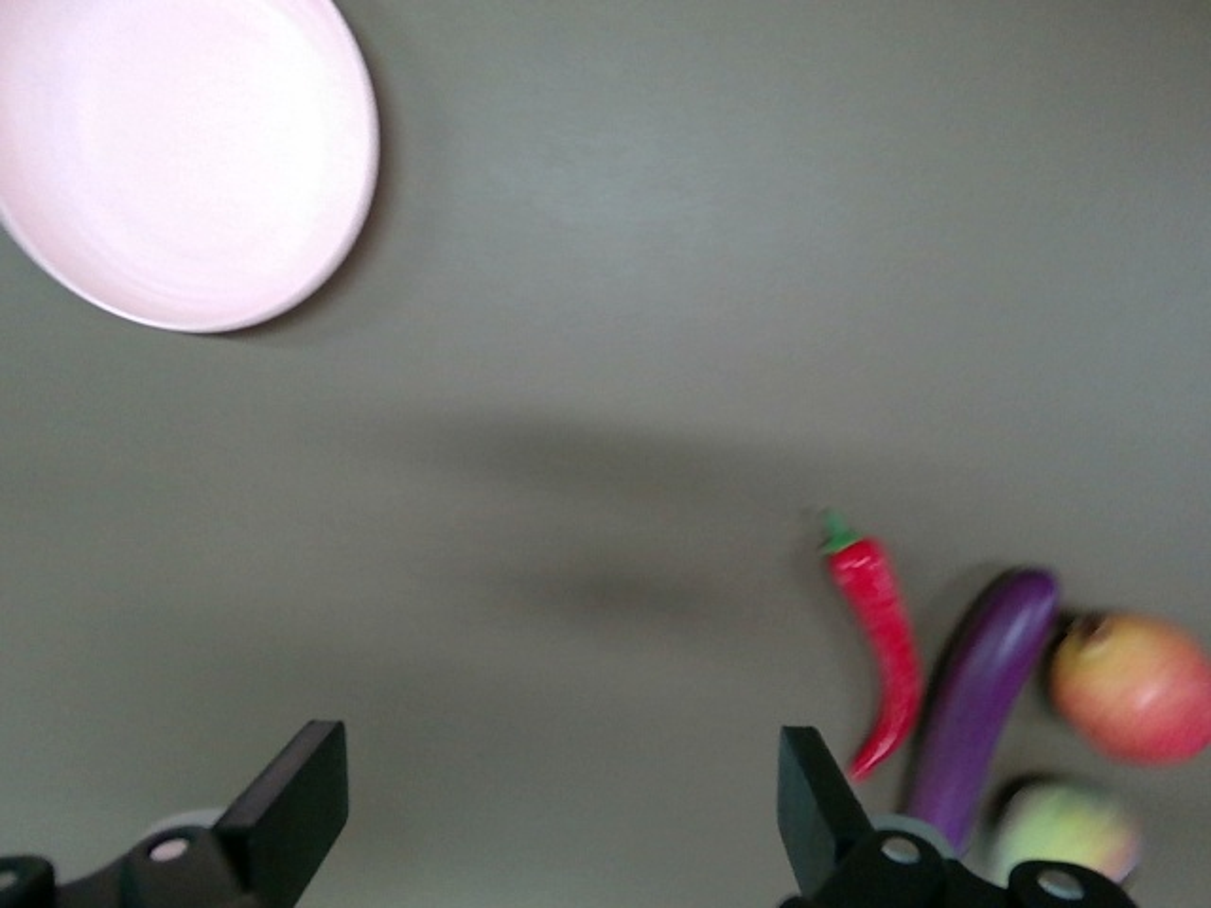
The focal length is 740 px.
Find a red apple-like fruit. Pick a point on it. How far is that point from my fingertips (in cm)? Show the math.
Where the fingertips would meet: at (565, 739), depth ≈ 16.4 cm
Red apple-like fruit: at (1128, 672), depth ≈ 38.8 cm
Ahead = object depth - fingertip depth = 38.8 - 16.4 = 22.4 cm
Right of the fingertips ≈ 28.6 cm
Down from the fingertips ≈ 5.0 cm
Total distance = sqrt(ahead^2 + right^2 + down^2) = sqrt(22.4^2 + 28.6^2 + 5.0^2) = 36.7 cm
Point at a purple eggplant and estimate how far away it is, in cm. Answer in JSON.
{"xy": [1003, 638], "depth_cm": 40.2}
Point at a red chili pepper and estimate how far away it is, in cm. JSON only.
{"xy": [859, 566], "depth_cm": 40.7}
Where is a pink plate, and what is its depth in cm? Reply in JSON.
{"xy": [192, 140], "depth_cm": 37.5}
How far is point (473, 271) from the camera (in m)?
0.39
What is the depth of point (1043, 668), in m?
0.44
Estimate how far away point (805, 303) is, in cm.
39.6
